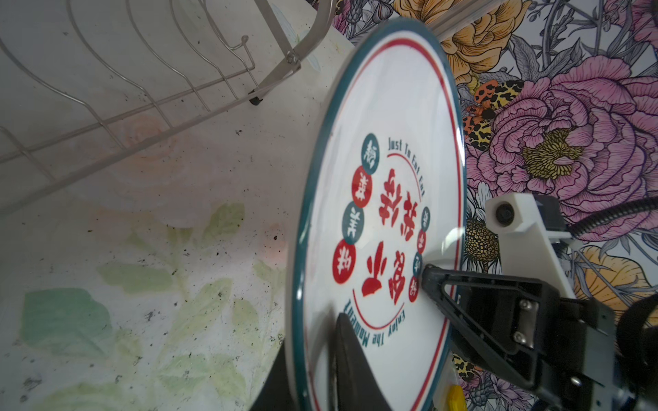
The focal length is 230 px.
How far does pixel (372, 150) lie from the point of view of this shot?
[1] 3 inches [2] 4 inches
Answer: 2
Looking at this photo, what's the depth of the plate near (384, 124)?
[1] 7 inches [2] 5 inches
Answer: 2
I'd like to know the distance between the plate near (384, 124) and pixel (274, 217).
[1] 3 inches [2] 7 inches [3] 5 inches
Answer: 2
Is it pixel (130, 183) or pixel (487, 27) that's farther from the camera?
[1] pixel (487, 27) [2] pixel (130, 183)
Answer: 1
